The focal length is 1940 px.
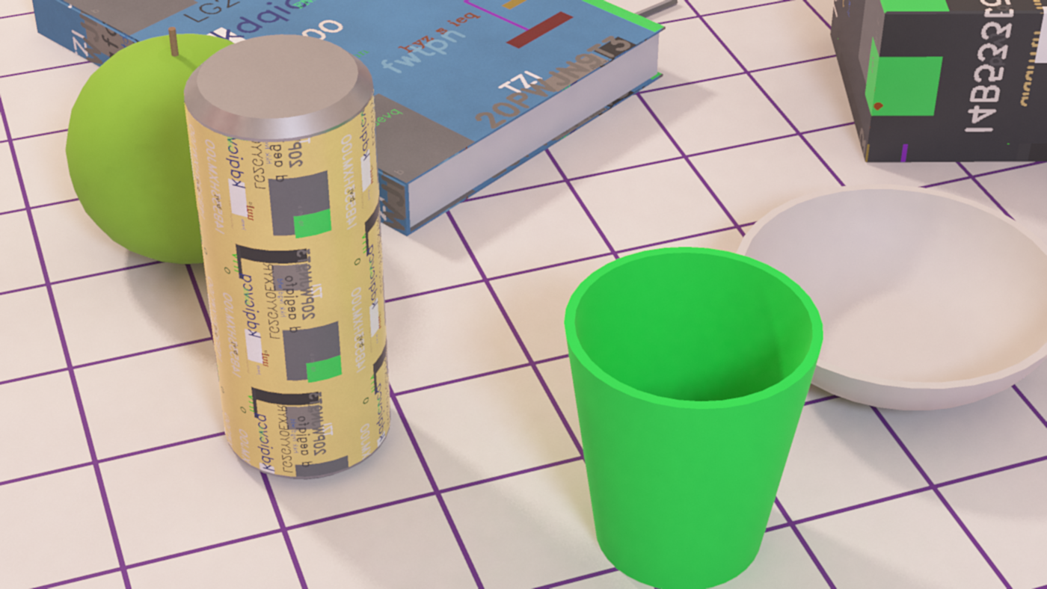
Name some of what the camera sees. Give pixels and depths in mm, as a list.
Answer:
- bowl (912, 292): 678 mm
- cup (679, 456): 528 mm

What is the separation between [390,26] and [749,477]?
0.314 metres

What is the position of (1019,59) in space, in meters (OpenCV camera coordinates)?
(0.184, -0.087, 0.721)

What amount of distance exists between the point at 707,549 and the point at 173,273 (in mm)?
237

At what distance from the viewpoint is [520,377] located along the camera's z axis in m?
0.648

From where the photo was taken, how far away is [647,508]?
0.548m

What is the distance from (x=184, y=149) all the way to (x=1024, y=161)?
1.061 feet

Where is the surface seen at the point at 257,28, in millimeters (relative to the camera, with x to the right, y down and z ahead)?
(-107, -108, 784)

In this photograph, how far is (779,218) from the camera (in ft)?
2.202

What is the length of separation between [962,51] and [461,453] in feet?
0.824

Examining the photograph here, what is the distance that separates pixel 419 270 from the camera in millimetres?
695

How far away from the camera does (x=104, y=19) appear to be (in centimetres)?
78.8

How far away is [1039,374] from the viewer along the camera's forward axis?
65.0 cm

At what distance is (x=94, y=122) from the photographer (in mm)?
655

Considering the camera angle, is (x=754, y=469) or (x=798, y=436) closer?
(x=754, y=469)

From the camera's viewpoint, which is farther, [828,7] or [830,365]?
[828,7]

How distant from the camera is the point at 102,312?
2.215 feet

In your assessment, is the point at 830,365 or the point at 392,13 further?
the point at 392,13
